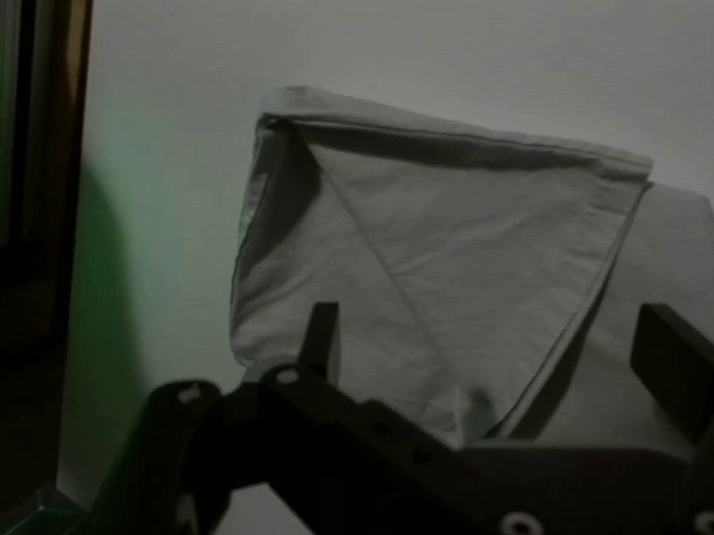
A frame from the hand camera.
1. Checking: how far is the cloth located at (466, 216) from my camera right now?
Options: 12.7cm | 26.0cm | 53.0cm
26.0cm
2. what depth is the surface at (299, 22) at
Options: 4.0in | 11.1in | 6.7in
11.1in
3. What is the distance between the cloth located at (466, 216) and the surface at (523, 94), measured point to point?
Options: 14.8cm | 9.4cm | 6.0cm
6.0cm
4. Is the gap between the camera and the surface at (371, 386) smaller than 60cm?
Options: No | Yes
Yes
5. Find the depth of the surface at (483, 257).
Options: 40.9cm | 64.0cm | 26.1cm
26.1cm
